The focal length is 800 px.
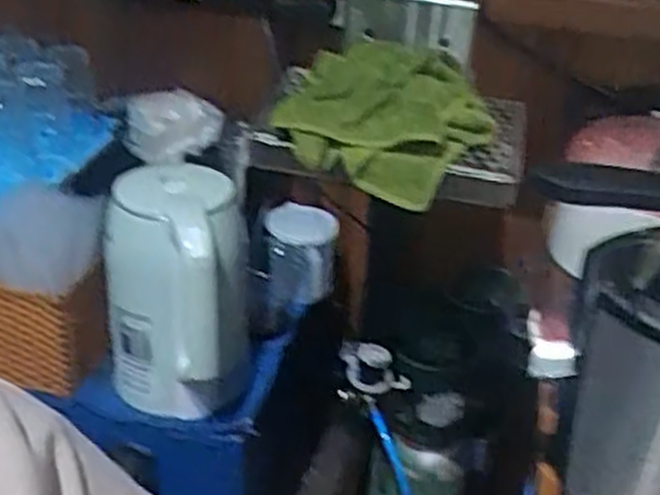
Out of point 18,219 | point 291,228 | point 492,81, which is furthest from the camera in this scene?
point 291,228

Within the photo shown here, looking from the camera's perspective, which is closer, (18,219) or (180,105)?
(18,219)

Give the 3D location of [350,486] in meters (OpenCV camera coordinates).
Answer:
(0.029, 0.341, 1.141)

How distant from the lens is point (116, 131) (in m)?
1.208

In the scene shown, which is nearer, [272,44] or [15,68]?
[272,44]

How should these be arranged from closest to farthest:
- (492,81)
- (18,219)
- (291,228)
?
(492,81)
(18,219)
(291,228)

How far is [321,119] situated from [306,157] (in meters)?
0.035

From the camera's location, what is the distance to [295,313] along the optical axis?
1.132 meters

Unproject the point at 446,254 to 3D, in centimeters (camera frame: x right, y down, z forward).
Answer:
(15.4, 0.9, 105.2)

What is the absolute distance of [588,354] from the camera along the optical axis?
0.556 metres

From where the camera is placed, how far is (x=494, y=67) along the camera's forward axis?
0.832m

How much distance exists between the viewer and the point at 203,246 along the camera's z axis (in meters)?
0.808

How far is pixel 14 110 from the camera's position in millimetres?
1079

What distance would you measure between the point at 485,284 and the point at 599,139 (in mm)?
374

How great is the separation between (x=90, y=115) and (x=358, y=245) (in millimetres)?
467

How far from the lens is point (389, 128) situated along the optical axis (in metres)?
0.685

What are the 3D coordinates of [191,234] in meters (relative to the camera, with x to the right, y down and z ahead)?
(-0.138, -0.013, 0.807)

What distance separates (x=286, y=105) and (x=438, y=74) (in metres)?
0.146

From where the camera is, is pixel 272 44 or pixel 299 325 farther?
pixel 299 325

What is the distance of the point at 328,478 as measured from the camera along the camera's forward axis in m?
1.163

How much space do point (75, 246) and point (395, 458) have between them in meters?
0.491

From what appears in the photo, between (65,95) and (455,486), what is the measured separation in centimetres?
75.4

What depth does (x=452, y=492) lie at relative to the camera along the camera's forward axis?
105.2 centimetres
